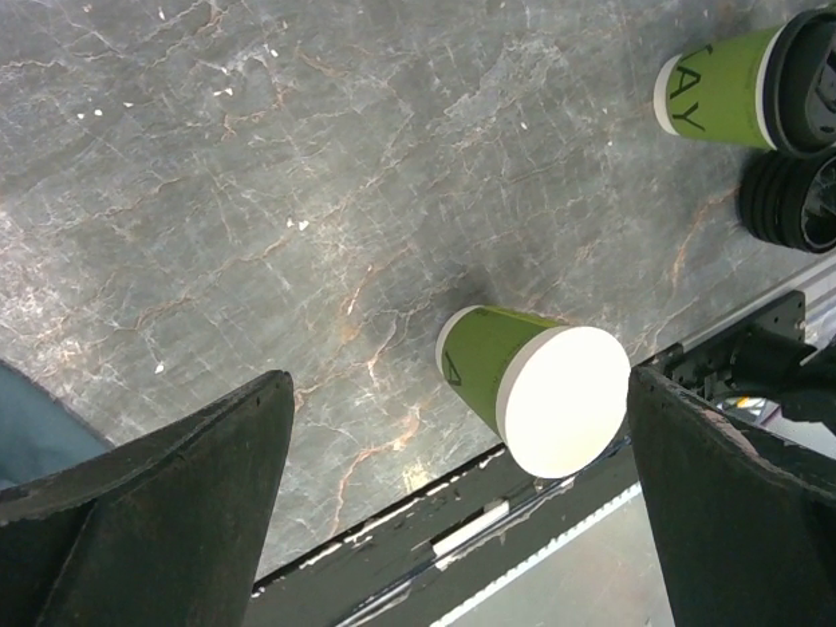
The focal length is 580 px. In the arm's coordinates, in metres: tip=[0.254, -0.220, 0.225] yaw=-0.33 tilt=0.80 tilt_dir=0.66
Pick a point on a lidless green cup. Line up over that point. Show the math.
Lidless green cup: pixel (536, 371)
Where the gripper would land: (275, 261)
Gap right in the picture ~ 0.107 m
Gap up in the picture ~ -0.052 m
Picture right, in the arm's axes = (cos(yaw), sin(yaw)) = (cos(-0.33), sin(-0.33)) = (0.946, -0.324)
Picture up, in the arm's axes = (-sin(yaw), cos(yaw)) = (0.324, 0.946)
Move = gap right * picture right + gap up * picture up = 0.107 * (0.946, -0.324) + (-0.052) * (0.324, 0.946) = (0.084, -0.084) m
Target = tip + move = (0.254, -0.220) + (0.084, -0.084) = (0.338, -0.304) m
Length of the move = sqrt(0.084**2 + (-0.084)**2) = 0.119 m
Lined up before the move (within 0.02 m)? 0.119 >= 0.02, so no
